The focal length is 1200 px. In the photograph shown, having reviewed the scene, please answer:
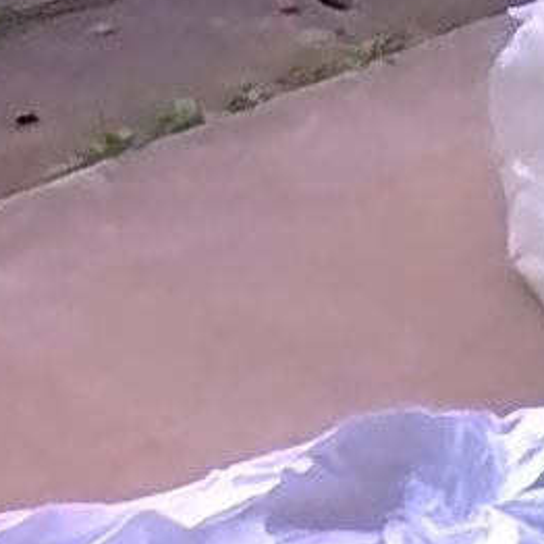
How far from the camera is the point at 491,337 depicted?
1.223 m

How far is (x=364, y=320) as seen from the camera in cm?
122.0

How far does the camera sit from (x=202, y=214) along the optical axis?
4.577 feet

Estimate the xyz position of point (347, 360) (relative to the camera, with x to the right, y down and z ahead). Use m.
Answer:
(0.074, 0.087, 1.174)

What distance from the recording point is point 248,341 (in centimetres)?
119.2

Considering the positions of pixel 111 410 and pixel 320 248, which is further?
pixel 320 248

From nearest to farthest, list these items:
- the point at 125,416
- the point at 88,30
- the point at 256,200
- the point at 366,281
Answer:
the point at 125,416 → the point at 366,281 → the point at 256,200 → the point at 88,30

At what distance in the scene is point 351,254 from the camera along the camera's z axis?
130.9 cm

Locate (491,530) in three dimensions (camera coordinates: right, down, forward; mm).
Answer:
(174, 206, 945)

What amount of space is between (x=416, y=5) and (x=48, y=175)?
72.5cm

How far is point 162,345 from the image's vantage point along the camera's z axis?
3.950 feet

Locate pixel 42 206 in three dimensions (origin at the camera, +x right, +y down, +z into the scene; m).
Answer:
(-0.266, -0.076, 1.422)

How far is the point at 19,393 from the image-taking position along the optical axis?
1169 millimetres

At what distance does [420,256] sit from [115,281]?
1.083ft

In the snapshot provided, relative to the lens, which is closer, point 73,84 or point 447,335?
point 447,335

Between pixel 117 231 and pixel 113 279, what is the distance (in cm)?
10.2

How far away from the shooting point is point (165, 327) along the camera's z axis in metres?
1.222

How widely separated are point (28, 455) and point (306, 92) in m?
0.707

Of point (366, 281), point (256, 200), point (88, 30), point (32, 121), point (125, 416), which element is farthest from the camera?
point (88, 30)

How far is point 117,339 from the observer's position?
47.80 inches

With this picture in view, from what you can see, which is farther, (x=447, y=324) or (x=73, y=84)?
(x=73, y=84)

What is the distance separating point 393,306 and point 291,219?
0.195 m

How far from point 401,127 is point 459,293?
32.5 cm
